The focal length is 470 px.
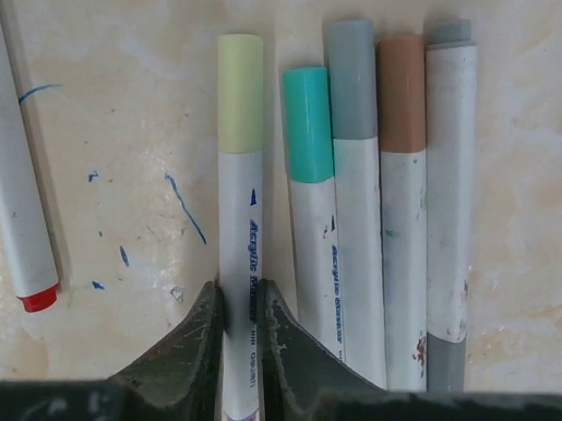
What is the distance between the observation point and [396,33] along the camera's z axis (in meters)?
0.132

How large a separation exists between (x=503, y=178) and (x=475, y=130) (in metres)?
0.018

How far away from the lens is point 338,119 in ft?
0.420

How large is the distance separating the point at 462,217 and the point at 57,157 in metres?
0.119

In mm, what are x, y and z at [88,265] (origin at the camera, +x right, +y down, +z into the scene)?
(-61, 17, 145)

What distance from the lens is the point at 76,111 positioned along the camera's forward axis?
0.133 m

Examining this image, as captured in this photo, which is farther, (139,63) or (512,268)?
(512,268)

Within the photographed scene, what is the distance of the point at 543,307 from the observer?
0.158 meters

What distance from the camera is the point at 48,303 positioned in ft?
0.461

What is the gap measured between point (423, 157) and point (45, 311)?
4.97 inches

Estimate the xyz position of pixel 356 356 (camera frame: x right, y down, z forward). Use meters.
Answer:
(0.023, 0.045, 0.146)

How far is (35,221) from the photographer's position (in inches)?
5.32

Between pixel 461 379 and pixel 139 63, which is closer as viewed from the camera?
pixel 139 63

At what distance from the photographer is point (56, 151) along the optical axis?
0.444ft

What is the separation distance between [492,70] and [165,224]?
4.12 inches

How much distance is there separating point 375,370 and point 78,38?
0.428 ft

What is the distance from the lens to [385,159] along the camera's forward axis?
5.19 inches

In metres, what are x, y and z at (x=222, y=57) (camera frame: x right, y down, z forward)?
(-0.016, -0.040, 0.124)

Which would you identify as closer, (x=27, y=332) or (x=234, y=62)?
(x=234, y=62)

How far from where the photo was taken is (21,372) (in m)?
0.154

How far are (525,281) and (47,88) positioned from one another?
0.517 ft
